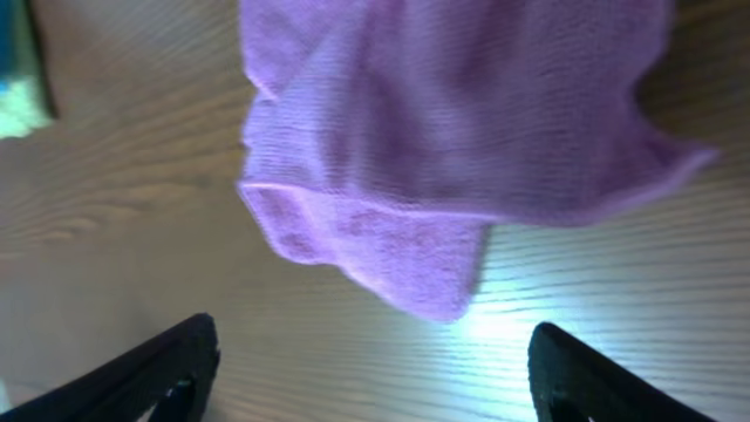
Seen in the photo, is the purple cloth at [447, 122] positioned left or right of the green cloth at [25, 113]?
right

If the gripper travels 3 centimetres the way it's pointing, do its fingertips stop short of the point level with the purple cloth at [447, 122]? Return a boolean.
True

Destination is the purple cloth at [447, 122]. Moving the green cloth at [25, 113] there: closer to the camera or farther from the camera?
closer

